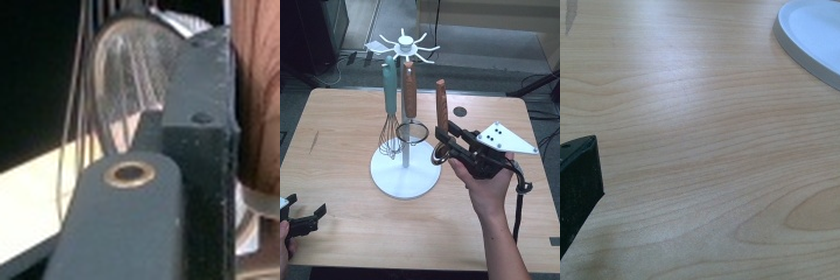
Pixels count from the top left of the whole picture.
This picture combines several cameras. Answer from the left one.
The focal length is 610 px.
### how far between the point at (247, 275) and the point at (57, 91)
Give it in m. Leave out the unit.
1.300

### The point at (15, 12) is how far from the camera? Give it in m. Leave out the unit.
1.234

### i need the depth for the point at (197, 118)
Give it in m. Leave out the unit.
0.078

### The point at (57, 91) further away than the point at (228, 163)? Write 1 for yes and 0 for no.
1

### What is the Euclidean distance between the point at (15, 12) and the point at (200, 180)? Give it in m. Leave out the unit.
1.209

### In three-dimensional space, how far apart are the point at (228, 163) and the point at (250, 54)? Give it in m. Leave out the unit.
0.023

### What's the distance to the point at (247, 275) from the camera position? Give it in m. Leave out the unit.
0.087

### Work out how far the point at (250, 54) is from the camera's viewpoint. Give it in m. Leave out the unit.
0.093

